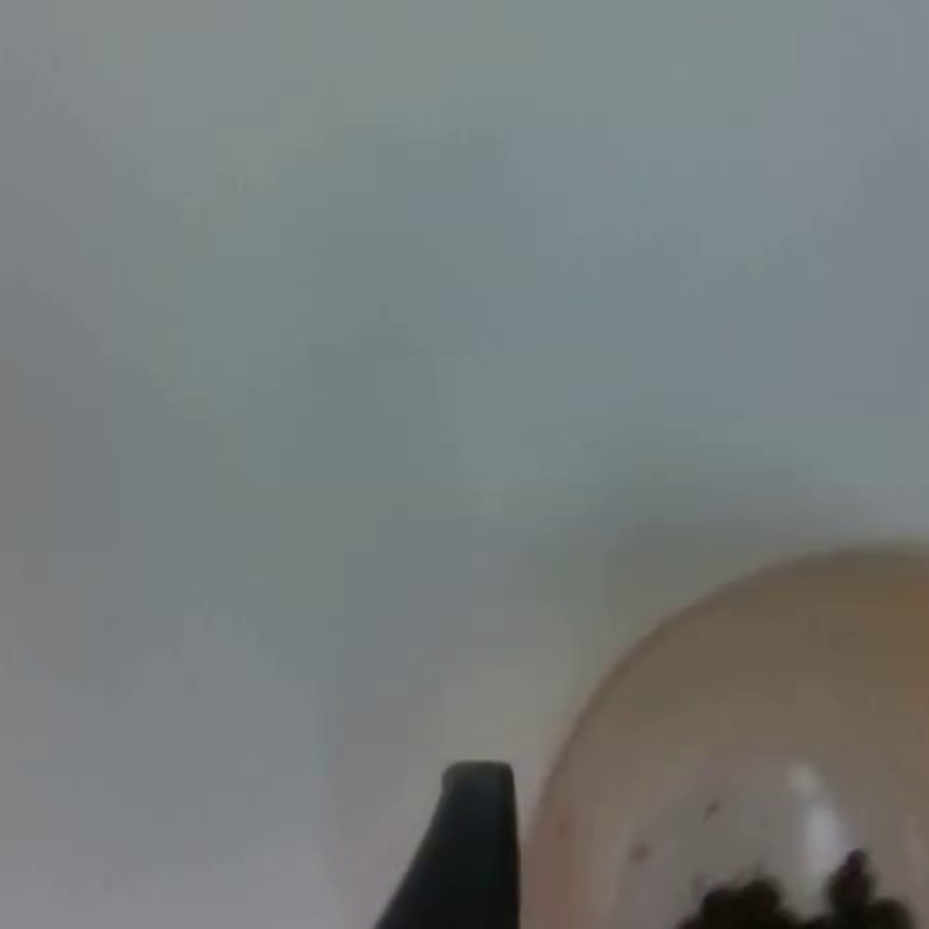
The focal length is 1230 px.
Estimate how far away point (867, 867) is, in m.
0.284
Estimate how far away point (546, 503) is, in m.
0.290
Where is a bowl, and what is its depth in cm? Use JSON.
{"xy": [845, 707], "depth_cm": 28.9}
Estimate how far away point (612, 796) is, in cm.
27.7
